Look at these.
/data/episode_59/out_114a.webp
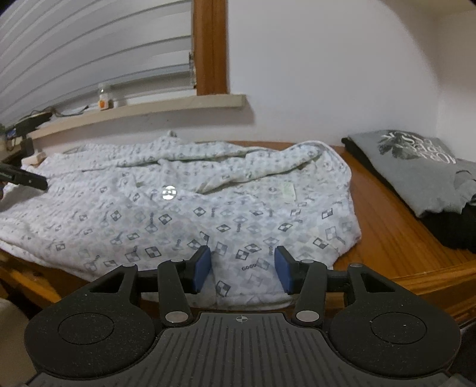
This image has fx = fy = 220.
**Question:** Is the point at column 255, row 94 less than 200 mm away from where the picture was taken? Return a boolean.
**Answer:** False

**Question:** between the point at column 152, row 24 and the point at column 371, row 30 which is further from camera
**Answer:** point at column 152, row 24

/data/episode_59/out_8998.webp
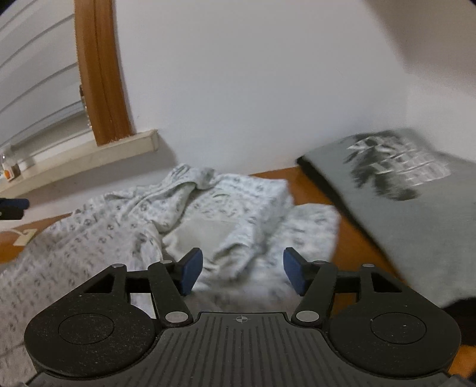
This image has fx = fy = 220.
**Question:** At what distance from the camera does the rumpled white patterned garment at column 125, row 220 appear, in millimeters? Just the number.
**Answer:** 292

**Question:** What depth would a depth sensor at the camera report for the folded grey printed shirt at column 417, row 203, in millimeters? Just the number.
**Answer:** 198

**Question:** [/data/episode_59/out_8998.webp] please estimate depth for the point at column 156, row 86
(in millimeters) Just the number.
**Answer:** 297

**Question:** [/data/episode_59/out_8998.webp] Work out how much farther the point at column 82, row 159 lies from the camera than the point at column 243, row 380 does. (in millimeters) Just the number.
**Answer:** 254

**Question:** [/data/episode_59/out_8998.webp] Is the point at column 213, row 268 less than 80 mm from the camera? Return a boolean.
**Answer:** False

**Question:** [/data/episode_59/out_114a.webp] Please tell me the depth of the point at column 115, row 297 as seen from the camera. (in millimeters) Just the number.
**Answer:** 60

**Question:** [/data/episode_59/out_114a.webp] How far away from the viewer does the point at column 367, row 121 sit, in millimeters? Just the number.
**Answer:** 471

